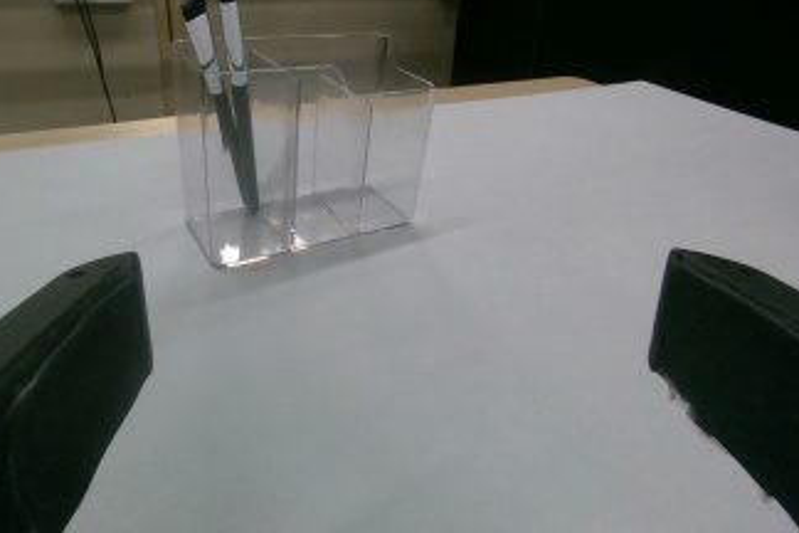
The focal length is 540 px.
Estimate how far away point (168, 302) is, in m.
0.252
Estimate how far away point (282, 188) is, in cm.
26.6
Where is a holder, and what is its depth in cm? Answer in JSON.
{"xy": [339, 104], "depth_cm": 25.8}
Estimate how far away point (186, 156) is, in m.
0.275
